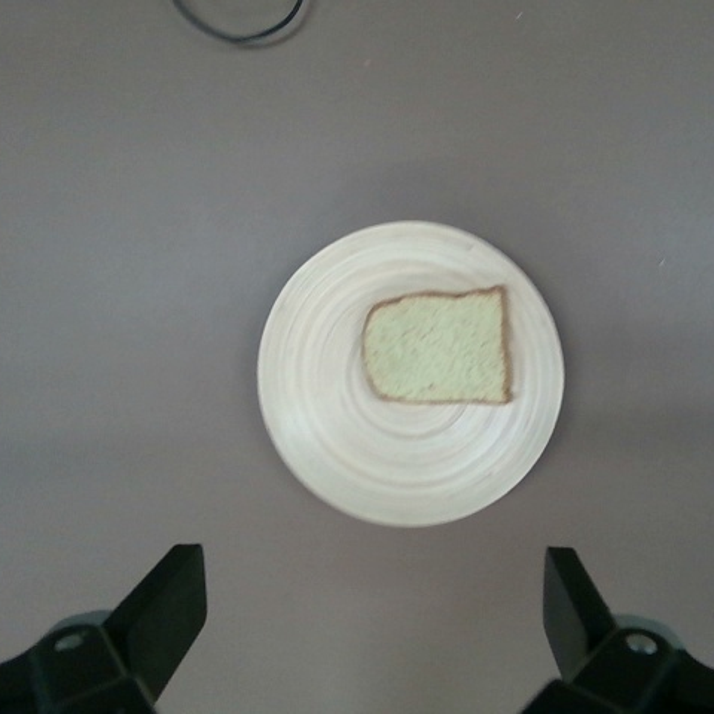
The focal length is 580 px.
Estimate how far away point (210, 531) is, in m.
0.64
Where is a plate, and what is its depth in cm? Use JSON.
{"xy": [333, 403], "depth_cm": 59.9}
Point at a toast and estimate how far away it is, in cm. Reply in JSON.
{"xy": [439, 348], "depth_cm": 56.2}
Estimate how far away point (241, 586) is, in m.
0.64
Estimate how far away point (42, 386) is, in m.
0.63
